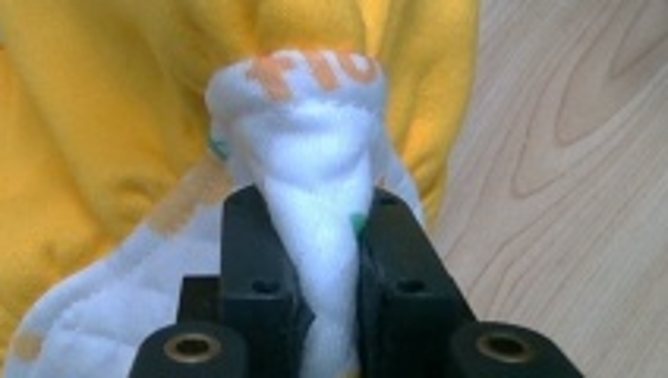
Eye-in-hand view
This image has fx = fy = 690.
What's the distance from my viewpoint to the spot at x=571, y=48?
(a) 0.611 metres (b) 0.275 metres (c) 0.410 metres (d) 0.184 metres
(b) 0.275 metres
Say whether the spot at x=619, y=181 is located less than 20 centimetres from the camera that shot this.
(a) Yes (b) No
(b) No
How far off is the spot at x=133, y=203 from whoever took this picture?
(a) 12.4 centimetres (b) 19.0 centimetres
(a) 12.4 centimetres
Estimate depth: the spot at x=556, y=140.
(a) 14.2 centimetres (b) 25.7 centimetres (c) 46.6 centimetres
(b) 25.7 centimetres
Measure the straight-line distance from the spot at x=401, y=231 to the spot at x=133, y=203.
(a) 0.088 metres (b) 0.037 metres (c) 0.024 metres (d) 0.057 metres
(d) 0.057 metres
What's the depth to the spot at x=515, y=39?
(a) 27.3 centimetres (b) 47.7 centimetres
(a) 27.3 centimetres
